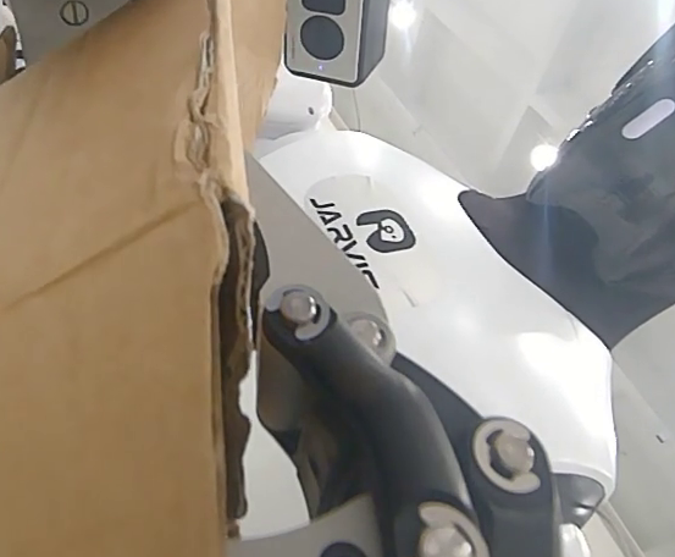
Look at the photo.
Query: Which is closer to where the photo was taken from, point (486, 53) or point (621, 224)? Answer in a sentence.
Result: Of point (486, 53) and point (621, 224), the shallower in depth is point (621, 224).
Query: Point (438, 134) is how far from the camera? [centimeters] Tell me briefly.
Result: The depth at point (438, 134) is 553.6 cm.
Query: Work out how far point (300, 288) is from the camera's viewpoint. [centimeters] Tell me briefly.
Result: Point (300, 288) has a depth from the camera of 9.1 cm.
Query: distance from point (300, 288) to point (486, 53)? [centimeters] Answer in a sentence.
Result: The actual distance between point (300, 288) and point (486, 53) is close to 515.1 cm.
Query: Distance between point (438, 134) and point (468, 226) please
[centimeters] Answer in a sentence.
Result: The segment joining point (438, 134) and point (468, 226) has a length of 537.6 cm.
